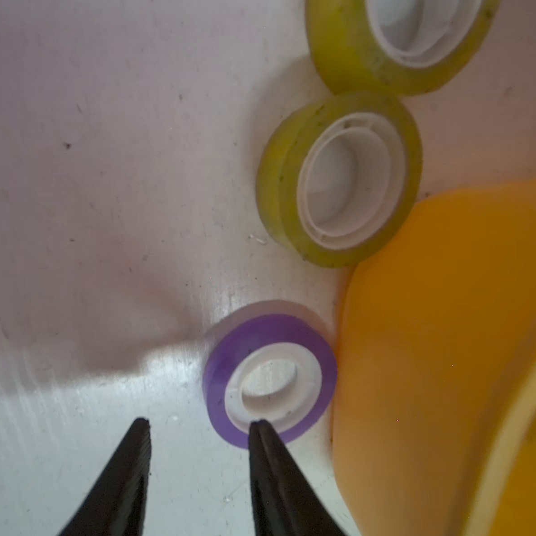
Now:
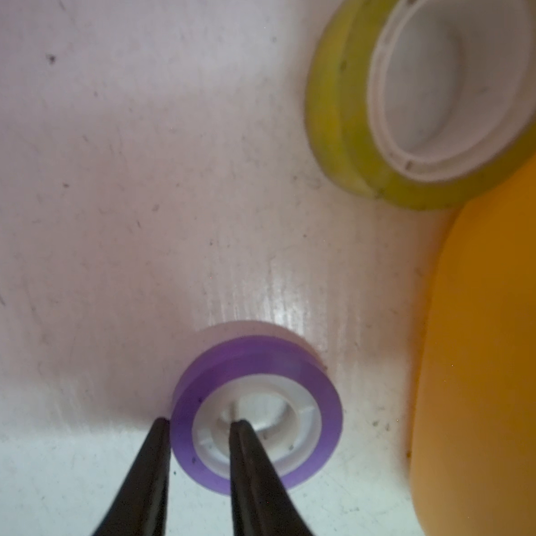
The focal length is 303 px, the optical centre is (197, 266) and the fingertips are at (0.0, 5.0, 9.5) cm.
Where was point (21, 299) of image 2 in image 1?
[24, 332]
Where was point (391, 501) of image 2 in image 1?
[320, 478]
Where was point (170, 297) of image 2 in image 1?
[153, 326]
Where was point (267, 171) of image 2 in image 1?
[229, 232]
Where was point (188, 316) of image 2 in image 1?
[167, 340]
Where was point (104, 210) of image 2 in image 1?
[103, 259]
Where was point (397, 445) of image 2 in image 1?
[323, 433]
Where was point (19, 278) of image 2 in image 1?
[23, 315]
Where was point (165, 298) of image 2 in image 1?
[149, 328]
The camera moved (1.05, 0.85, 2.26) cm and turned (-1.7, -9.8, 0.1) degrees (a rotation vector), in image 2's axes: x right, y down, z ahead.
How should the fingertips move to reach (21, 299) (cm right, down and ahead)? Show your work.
Same point in image 1: (24, 332)
Lens distortion: small
Without the rotation = (24, 332) rotated by (1.7, 9.8, -0.1) degrees = (88, 318)
Parallax in x = 88 - 21 = 67 px
Pixels from centre = 88 - 197 = -109 px
Depth = (focal length * move right - pixels from centre * move ahead) / parallax = (303 * 1.05 - (-109) * 2.26) / 67 = (318.15 - (-246.34)) / 67 = 564.49 / 67 = 8.4 cm
Right of the camera = (x - centre x) * depth / focal length = (21 - 197) * 8.4 / 303 = -4.9 cm
Down from the camera = (y - centre y) * depth / focal length = (299 - 266) * 8.4 / 303 = 0.9 cm
Offset = (right, down, depth) - fingertips = (-4.9, 0.9, 8.4) - (0.0, 5.0, 9.5) = (-4.9, -4.1, -1.1) cm
Would the fingertips close on that exact spot? no
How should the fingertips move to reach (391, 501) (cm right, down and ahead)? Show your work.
Same point in image 1: (320, 478)
Lens distortion: small, but non-square pixels can throw off triangulation
Depth ≈ 11.4 cm
Right of the camera ≈ 7.3 cm
Down from the camera ≈ 8.3 cm
Offset = (right, down, depth) - fingertips = (7.3, 8.3, 11.4) - (0.0, 5.0, 9.5) = (7.3, 3.3, 1.9) cm
Would the fingertips close on that exact spot? no
